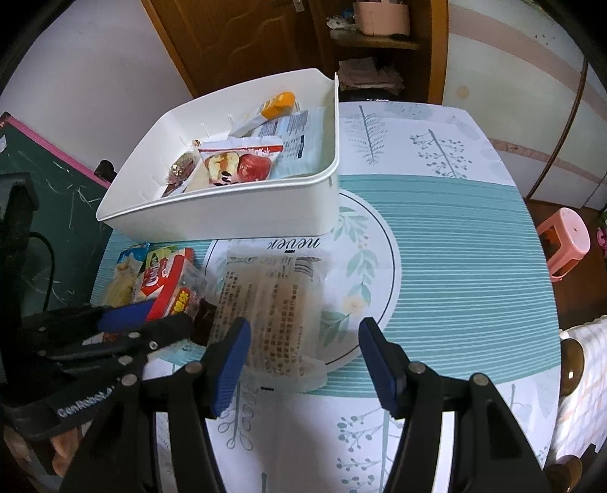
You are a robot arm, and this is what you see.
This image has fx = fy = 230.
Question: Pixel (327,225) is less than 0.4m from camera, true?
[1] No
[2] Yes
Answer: [2]

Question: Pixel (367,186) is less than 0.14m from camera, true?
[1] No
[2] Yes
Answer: [1]

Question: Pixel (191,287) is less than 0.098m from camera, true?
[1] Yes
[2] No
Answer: [2]

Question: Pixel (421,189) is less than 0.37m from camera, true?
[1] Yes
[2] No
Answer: [1]

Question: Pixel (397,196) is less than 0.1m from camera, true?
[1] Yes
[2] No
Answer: [2]

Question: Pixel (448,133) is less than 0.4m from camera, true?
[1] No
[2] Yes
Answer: [2]

